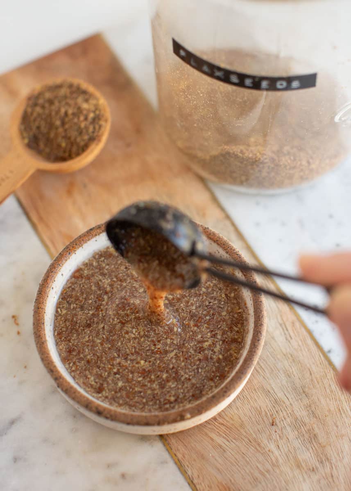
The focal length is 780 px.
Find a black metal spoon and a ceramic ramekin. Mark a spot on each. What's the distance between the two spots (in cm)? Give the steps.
Black metal spoon: pixel (186, 244), depth ~ 29.0 cm
Ceramic ramekin: pixel (118, 414), depth ~ 30.9 cm
Difference in the image plane ~ 7.2 cm
Depth difference = 30.9 - 29.0 = 1.9 cm
Total distance = sqrt(difference in the image plane**2 + depth difference**2) = sqrt(7.2**2 + 1.9**2) = 7.4 cm
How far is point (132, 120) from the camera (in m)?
0.440
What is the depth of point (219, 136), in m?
0.366
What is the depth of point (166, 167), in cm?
42.1
